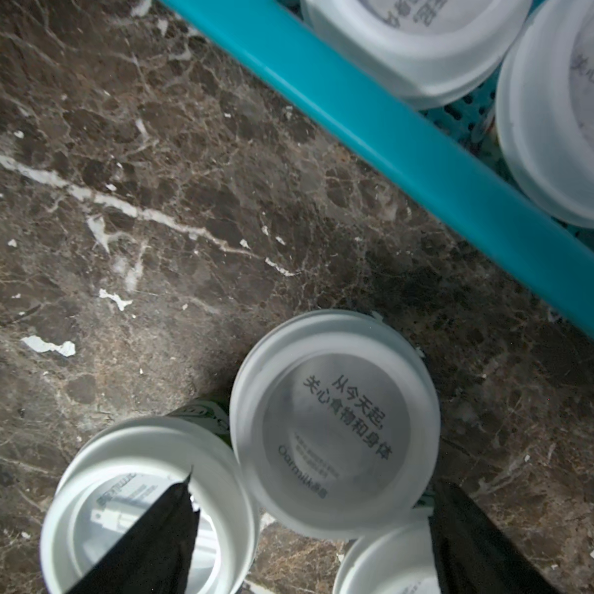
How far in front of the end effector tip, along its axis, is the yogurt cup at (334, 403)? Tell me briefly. Estimated 2.5 centimetres.
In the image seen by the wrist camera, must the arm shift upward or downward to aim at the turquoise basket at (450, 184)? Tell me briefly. Needs to go up.
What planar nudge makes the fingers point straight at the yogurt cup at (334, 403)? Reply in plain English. 0.8 centimetres to the right and 0.9 centimetres up, then it's aligned.
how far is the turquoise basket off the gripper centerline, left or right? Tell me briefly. About 3.0 centimetres to the right.
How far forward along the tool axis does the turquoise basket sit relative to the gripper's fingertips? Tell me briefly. 1.4 centimetres from the fingertips.
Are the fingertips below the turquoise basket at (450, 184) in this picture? Yes.
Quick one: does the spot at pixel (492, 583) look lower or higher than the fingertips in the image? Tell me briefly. The spot at pixel (492, 583) is lower in the image.
